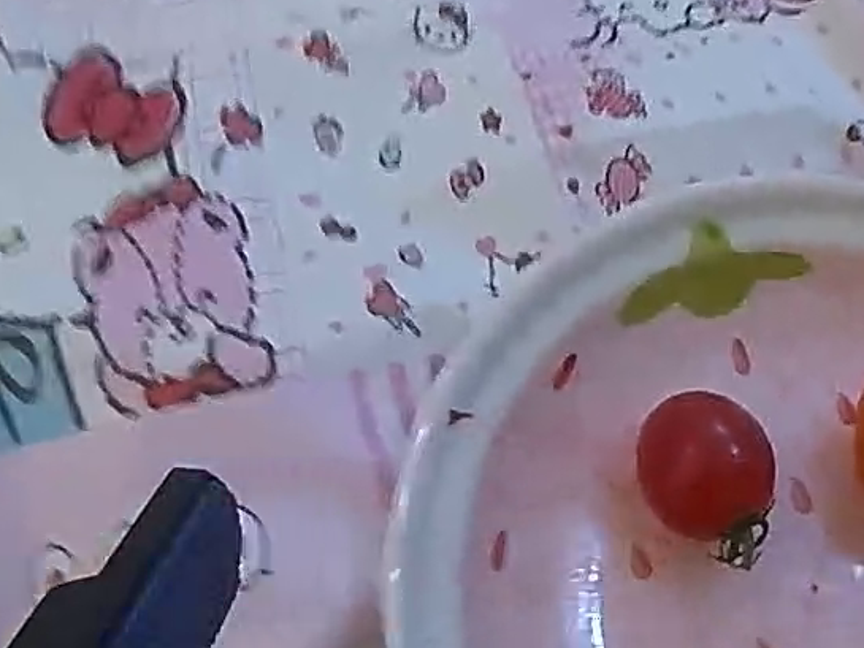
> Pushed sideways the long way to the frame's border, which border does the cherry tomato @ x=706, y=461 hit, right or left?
left
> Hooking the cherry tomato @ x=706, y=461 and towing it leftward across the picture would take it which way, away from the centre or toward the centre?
toward the centre
